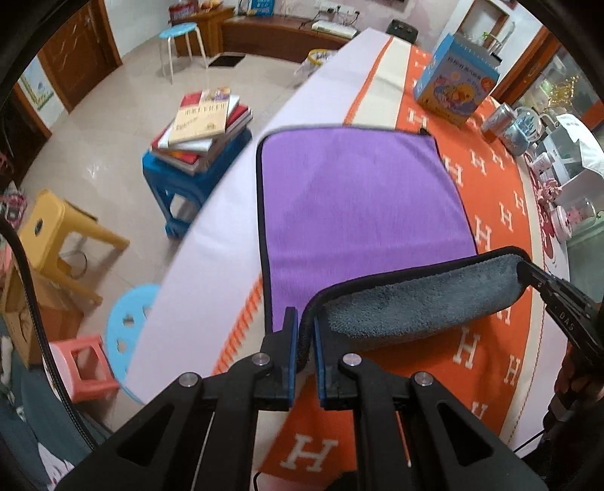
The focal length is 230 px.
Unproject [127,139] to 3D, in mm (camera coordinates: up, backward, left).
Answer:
(788, -1103, 1174)

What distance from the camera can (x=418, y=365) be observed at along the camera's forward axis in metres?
0.213

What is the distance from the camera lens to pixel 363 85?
0.342 metres

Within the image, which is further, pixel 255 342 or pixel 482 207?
pixel 482 207

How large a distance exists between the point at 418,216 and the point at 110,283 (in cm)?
125.3

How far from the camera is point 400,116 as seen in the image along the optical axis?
326 mm

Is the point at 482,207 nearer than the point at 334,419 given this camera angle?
No

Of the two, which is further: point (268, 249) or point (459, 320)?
point (268, 249)

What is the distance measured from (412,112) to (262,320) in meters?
0.430

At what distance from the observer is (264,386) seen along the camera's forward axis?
0.213 ft

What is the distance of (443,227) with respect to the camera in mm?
262

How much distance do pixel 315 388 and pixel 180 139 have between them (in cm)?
58.1

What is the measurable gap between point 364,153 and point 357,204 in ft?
0.272

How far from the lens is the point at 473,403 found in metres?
0.203

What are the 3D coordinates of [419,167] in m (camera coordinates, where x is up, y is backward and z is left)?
(0.126, -0.285, -0.170)

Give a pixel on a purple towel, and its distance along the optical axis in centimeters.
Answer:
(359, 212), 24.9 centimeters

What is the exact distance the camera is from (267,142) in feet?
0.867

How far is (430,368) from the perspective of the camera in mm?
213
